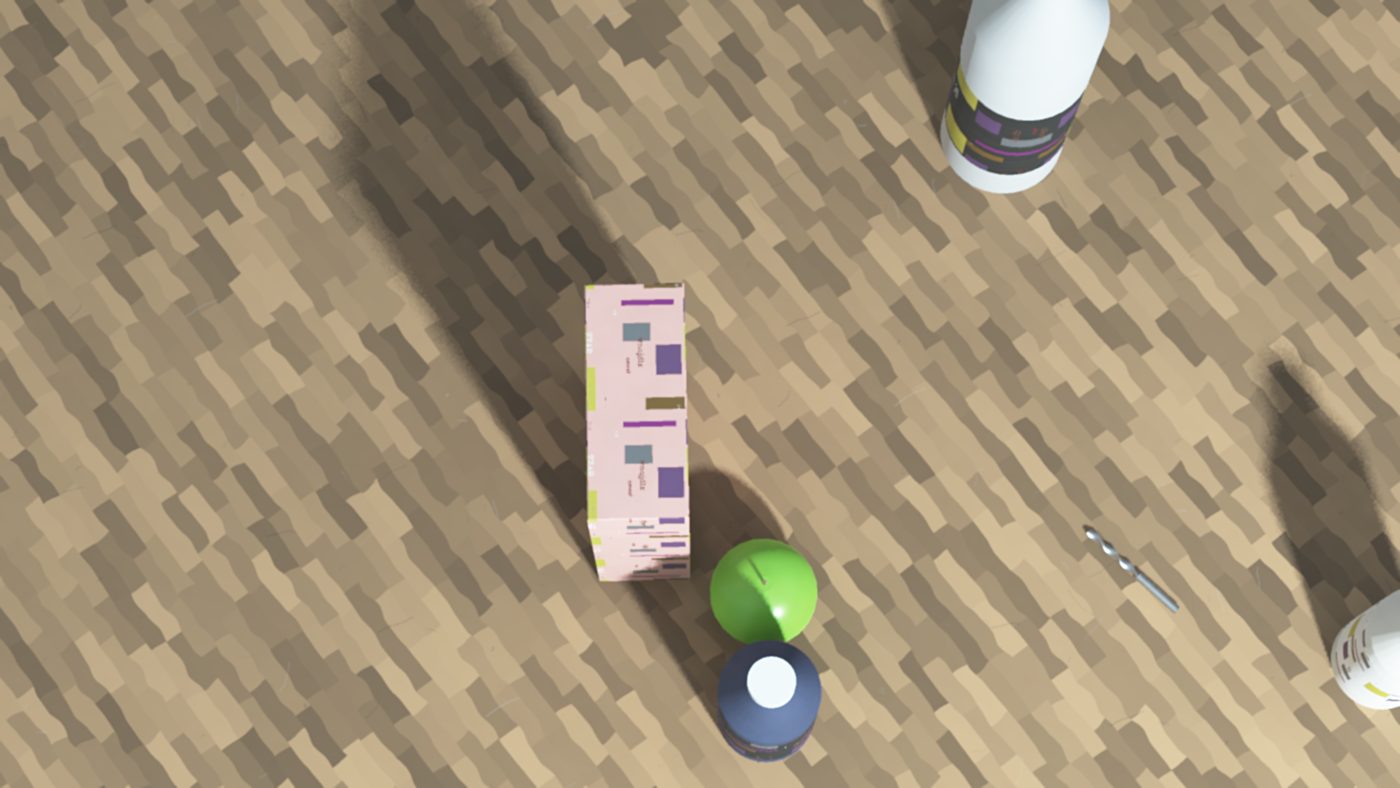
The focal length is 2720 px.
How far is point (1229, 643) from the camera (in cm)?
187.1
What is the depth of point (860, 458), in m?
1.902
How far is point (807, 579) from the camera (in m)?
1.826
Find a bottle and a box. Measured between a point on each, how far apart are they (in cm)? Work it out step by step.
Bottle: at (768, 700), depth ≈ 170.0 cm
Box: at (637, 431), depth ≈ 168.4 cm
Difference in the image plane ≈ 18.7 cm
Depth difference = 170.0 - 168.4 = 1.6 cm
Straight-line distance = √(difference in the image plane² + depth difference²) = √(18.7² + 1.6²) = 18.8 cm
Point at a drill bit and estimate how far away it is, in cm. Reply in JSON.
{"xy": [1139, 576], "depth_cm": 187.6}
